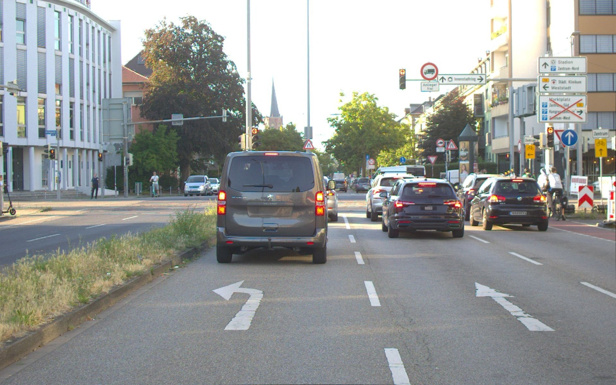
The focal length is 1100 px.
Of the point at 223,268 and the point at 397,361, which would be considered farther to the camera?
the point at 223,268

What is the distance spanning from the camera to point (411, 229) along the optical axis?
85.2ft

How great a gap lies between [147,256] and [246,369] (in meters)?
8.73

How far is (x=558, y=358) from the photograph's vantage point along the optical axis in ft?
29.8

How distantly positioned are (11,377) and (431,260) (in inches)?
477

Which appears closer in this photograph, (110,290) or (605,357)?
(605,357)

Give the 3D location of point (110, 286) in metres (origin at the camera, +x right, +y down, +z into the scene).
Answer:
(-2.31, 1.14, 12.97)

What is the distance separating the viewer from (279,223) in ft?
58.1

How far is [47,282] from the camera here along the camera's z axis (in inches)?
480

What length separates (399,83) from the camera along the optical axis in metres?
44.0

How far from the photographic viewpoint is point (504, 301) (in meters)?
13.2

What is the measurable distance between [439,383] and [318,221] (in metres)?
9.75

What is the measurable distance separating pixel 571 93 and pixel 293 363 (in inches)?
1450

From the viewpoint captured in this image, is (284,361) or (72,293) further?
(72,293)

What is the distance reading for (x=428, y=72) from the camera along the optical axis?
43397mm

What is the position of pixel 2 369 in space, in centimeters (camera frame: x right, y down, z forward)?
(-227, 134, 819)

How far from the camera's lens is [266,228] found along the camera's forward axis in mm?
17749

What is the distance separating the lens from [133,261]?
53.7ft

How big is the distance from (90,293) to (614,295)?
6554 millimetres

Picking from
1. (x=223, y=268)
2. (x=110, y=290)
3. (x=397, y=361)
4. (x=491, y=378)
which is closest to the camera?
(x=491, y=378)

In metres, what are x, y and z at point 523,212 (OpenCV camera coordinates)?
(5.84, 0.63, 29.46)

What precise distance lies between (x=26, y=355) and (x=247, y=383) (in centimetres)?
203

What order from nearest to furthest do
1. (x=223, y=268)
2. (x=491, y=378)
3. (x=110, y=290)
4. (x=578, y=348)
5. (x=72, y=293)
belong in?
1. (x=491, y=378)
2. (x=578, y=348)
3. (x=72, y=293)
4. (x=110, y=290)
5. (x=223, y=268)
